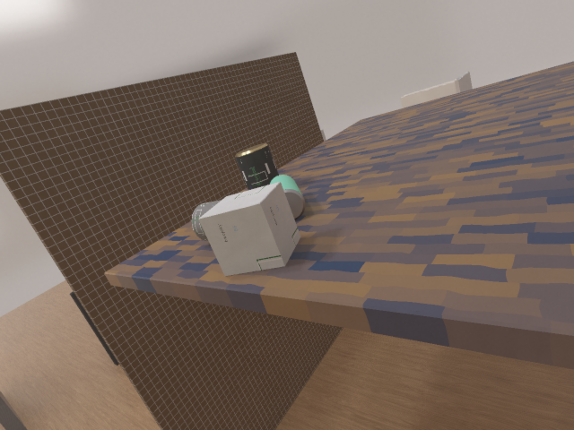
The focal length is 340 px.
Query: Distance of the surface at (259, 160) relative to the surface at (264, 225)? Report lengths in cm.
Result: Around 33 cm.
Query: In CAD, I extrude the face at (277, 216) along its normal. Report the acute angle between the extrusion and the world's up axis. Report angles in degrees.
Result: Around 90 degrees.
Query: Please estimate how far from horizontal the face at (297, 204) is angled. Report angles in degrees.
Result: Around 90 degrees.
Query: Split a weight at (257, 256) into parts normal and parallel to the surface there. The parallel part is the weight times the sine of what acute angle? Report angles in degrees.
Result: Around 90 degrees.
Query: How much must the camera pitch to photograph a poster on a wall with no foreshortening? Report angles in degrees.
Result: Around 17 degrees.
